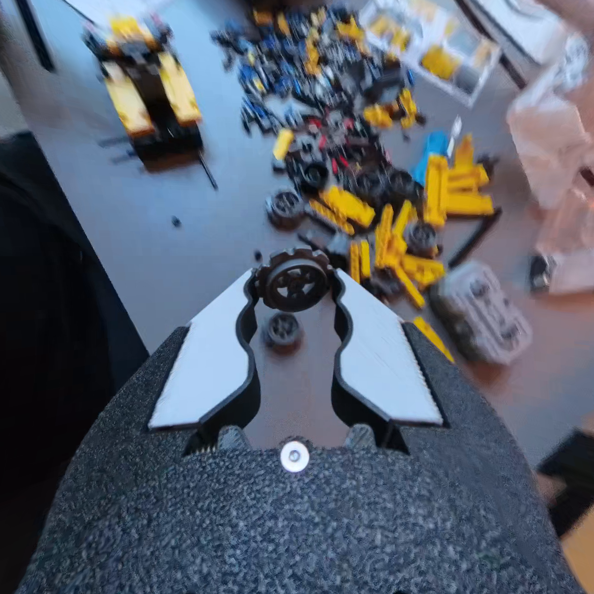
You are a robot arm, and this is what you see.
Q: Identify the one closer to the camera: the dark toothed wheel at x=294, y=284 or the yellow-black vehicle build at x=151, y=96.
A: The dark toothed wheel
